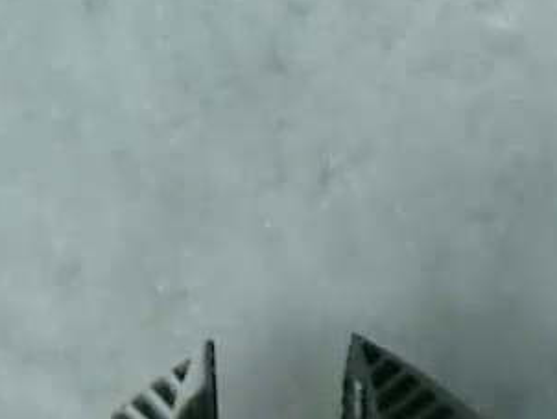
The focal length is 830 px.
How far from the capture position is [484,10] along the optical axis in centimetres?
21.8

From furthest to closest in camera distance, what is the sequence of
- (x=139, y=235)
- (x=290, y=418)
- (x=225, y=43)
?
(x=225, y=43)
(x=139, y=235)
(x=290, y=418)

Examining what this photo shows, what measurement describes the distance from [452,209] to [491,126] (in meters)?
0.025

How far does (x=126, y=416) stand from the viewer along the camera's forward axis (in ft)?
0.359

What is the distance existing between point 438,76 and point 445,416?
0.391ft

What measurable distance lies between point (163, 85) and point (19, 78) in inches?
1.56

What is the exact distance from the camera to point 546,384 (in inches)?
6.65

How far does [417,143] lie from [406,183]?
0.46 inches

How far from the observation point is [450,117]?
0.666 ft

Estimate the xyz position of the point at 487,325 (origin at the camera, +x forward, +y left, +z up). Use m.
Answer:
(0.176, -0.045, -0.025)

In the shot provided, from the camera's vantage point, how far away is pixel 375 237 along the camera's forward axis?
0.621 feet

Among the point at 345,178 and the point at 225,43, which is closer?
the point at 345,178

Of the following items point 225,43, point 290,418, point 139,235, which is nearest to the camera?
point 290,418

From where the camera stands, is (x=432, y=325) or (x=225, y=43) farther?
(x=225, y=43)

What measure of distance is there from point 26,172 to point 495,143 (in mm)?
115

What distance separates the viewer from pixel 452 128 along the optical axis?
0.661 ft

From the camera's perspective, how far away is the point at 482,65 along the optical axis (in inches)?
8.26

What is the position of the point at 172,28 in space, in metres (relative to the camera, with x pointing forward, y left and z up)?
(0.227, 0.029, 0.049)

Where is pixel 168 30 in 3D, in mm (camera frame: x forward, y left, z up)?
(226, 30, 48)

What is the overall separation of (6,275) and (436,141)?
106 millimetres

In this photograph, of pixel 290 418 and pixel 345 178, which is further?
pixel 345 178

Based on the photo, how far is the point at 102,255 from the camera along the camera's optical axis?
0.194m

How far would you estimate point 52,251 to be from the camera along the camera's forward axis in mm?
196
